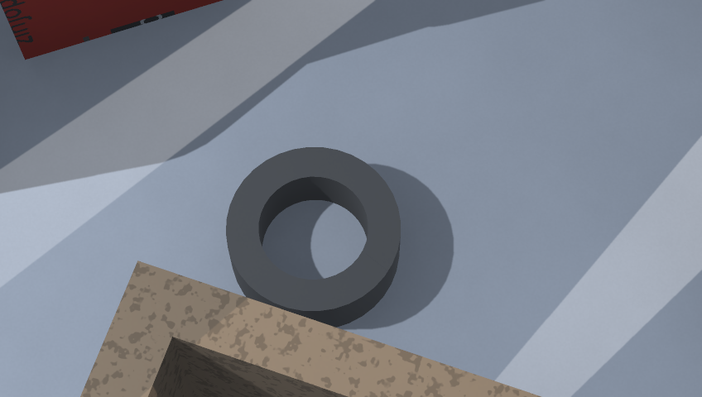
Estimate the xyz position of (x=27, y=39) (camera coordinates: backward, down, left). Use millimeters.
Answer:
(-500, -49, 100)

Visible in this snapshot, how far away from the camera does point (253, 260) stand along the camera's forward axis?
1.531 feet

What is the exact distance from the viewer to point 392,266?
0.47 meters

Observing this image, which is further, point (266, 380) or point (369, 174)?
point (369, 174)

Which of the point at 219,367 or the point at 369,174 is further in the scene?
the point at 369,174

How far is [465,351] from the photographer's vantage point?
476mm

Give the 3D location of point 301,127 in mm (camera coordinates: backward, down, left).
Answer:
(-503, -22, 15)

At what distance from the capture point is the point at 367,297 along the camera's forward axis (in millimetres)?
467

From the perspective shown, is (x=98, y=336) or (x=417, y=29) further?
(x=417, y=29)

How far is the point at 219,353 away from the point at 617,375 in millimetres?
162

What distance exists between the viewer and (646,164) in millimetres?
497

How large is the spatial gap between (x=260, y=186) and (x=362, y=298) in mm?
45

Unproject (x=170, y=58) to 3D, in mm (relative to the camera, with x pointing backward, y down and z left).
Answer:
(-511, -44, 57)

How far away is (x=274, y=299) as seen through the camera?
1.517 ft

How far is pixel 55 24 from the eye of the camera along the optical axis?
49.7 cm

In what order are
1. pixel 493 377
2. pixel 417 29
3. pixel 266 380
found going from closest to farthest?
pixel 266 380, pixel 493 377, pixel 417 29

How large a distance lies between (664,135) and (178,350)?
7.90 inches

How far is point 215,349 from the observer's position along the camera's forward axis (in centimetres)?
35.3

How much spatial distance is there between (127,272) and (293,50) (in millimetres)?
89

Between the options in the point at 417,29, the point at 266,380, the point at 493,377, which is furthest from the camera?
the point at 417,29

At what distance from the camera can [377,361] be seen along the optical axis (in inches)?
13.83

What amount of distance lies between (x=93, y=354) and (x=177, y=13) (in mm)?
114

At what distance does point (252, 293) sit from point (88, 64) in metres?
0.10
